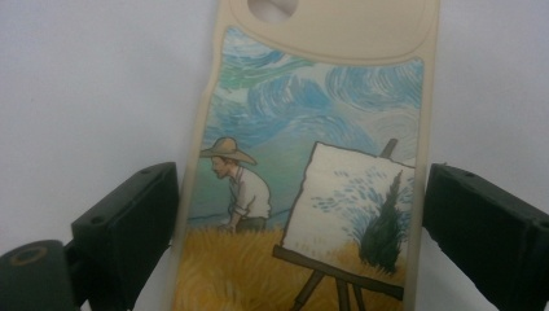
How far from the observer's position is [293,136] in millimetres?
95

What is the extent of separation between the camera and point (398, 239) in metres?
0.091

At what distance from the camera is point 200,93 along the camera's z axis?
109mm

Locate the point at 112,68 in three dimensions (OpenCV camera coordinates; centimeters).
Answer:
(-6.3, -3.4, 10.9)

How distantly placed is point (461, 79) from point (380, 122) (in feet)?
0.153

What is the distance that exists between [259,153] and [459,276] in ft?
0.283

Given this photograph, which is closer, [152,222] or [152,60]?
[152,222]

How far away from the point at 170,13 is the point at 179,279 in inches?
3.91

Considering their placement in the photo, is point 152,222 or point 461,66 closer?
point 152,222

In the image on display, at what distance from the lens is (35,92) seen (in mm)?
107

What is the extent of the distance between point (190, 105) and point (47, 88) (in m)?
0.056

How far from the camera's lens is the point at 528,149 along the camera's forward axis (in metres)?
0.110

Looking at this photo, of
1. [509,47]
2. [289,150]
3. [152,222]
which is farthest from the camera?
[509,47]

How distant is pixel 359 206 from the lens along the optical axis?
92mm

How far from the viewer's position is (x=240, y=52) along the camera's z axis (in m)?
0.098

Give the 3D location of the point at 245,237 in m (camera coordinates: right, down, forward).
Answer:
(-0.009, 0.026, 0.090)

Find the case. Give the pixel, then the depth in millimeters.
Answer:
[304, 195], 92 millimeters

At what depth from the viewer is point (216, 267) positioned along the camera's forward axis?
0.089 metres
